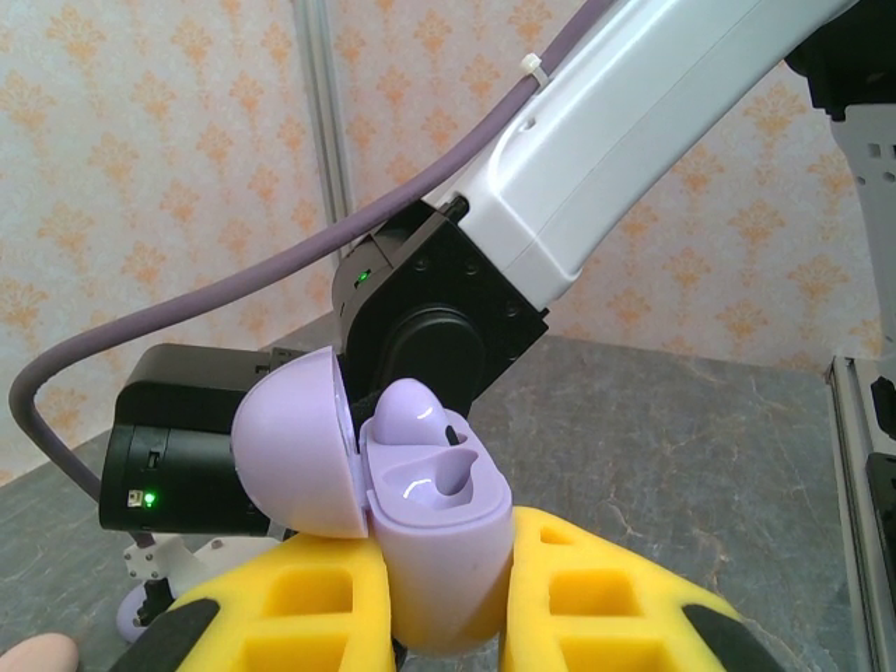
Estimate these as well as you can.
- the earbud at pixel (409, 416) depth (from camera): 9.2 centimetres
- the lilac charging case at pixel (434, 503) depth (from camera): 7.9 centimetres
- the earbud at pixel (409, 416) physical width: 1.2 centimetres
